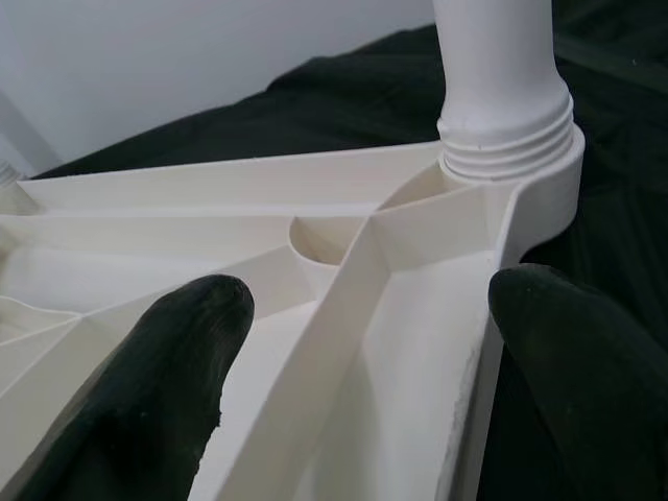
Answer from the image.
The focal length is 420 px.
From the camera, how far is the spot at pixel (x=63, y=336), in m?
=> 0.204 m
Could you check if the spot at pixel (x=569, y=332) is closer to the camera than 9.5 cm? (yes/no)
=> yes
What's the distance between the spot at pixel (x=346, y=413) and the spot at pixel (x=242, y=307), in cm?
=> 8.3 cm
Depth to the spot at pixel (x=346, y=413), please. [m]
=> 0.156 m
